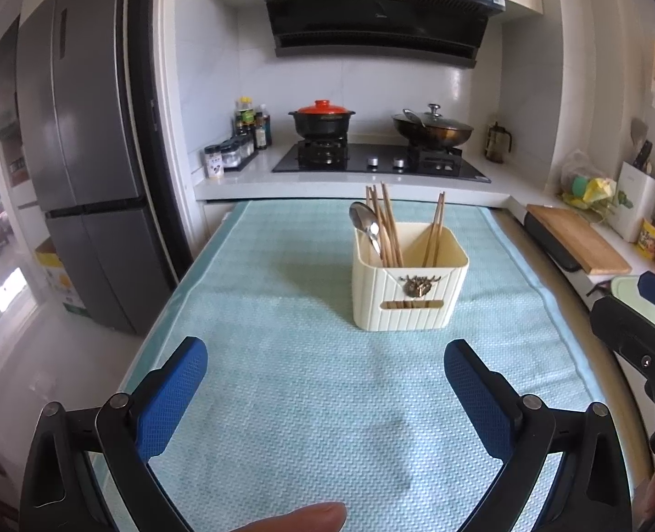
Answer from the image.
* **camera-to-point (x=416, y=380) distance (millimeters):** 357
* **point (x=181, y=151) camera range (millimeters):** 729
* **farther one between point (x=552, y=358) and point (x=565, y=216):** point (x=565, y=216)
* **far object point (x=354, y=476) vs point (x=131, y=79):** point (x=131, y=79)
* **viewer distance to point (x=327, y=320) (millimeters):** 459
